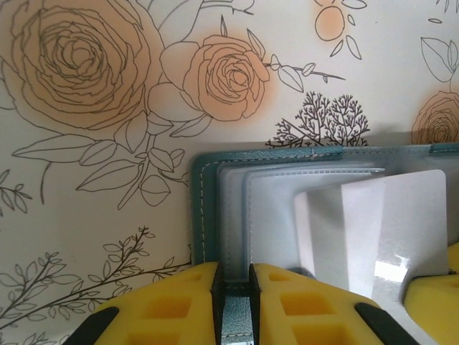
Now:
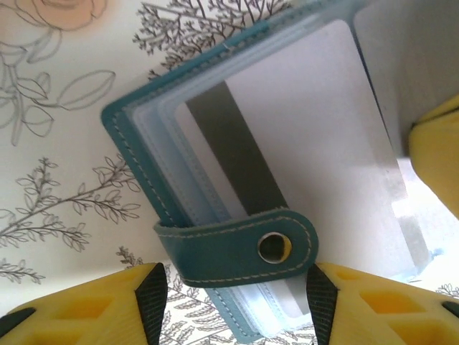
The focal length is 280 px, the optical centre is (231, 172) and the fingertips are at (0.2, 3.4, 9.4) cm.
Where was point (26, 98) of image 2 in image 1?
[153, 167]
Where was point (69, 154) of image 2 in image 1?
[172, 228]
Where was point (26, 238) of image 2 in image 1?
[84, 310]
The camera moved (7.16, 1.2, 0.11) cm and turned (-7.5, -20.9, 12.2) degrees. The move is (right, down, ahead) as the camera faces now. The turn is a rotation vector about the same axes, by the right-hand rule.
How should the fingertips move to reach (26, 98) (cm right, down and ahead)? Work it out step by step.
In image 1: (153, 167)
Lens distortion: small
With the camera's turn undone = (153, 167) rotated by (7.5, 20.9, -12.2) degrees = (253, 136)
Shift in x = 253 − 26 = 227 px
Pixels from centre = 253 − 231 = 22 px
Depth = (focal length × move right − pixels from centre × move ahead) ÷ shift = (280 × 7.16 − 22 × 0.11) ÷ 227 = (2004.8 − 2.42) ÷ 227 = 2002.38 ÷ 227 = 8.8 cm
Right of the camera = (x − centre x) × depth ÷ focal length = (26 − 231) × 8.8 ÷ 280 = -6.4 cm
Down from the camera = (y − centre y) × depth ÷ focal length = (98 − 172) × 8.8 ÷ 280 = -2.3 cm
From the fingertips = (right, down, depth) − fingertips = (-6.4, -2.3, 8.8) − (0.2, 3.4, 9.4) = (-6.6, -5.7, -0.6) cm
Between the fingers? no
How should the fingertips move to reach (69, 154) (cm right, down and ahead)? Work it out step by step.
In image 1: (172, 228)
Lens distortion: small
With the camera's turn undone = (172, 228) rotated by (7.5, 20.9, -12.2) degrees = (284, 190)
Shift in x = 284 − 69 = 215 px
Pixels from centre = 284 − 231 = 53 px
Depth = (focal length × move right − pixels from centre × move ahead) ÷ shift = (280 × 7.16 − 53 × 0.11) ÷ 215 = (2004.8 − 5.83) ÷ 215 = 1998.97 ÷ 215 = 9.3 cm
Right of the camera = (x − centre x) × depth ÷ focal length = (69 − 231) × 9.3 ÷ 280 = -5.4 cm
Down from the camera = (y − centre y) × depth ÷ focal length = (154 − 172) × 9.3 ÷ 280 = -0.6 cm
From the fingertips = (right, down, depth) − fingertips = (-5.4, -0.6, 9.3) − (0.2, 3.4, 9.4) = (-5.6, -4.0, -0.1) cm
Between the fingers? no
